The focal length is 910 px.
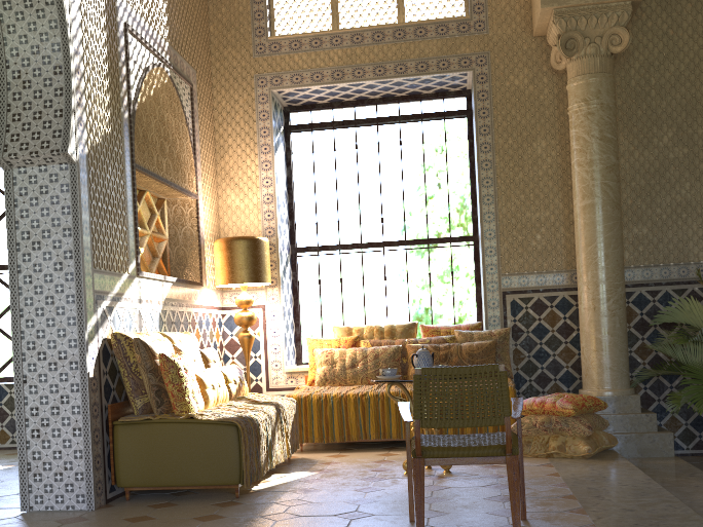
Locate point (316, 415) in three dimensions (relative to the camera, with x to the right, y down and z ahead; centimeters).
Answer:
(-45, 191, 1134)

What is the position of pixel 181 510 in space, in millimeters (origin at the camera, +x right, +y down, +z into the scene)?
(-1478, 2142, 7714)

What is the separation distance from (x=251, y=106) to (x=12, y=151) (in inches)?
216

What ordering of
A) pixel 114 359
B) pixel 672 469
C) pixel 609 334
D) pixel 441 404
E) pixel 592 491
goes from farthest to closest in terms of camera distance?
1. pixel 609 334
2. pixel 672 469
3. pixel 114 359
4. pixel 592 491
5. pixel 441 404

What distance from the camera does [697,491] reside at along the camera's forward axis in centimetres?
859

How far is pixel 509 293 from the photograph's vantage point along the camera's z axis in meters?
12.5

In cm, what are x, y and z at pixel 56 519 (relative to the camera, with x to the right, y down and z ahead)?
(-252, 218, 751)

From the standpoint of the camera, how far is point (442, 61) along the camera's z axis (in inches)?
505

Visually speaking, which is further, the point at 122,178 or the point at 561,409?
the point at 561,409

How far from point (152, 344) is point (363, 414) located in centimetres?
357

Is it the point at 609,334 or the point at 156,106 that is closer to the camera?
the point at 156,106

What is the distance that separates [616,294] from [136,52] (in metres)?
6.39

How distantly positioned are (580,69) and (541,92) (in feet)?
3.16

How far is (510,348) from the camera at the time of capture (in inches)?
490

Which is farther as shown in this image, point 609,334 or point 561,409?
point 609,334

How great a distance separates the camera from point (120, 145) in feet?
30.4

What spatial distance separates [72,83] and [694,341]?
26.0 feet

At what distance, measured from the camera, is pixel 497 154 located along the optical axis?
41.5 ft

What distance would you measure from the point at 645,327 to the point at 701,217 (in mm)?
1601

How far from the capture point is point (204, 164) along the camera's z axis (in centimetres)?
1246

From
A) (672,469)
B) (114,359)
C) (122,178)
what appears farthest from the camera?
(672,469)

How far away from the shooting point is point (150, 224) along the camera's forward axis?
1087 cm

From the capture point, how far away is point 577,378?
12.3 meters
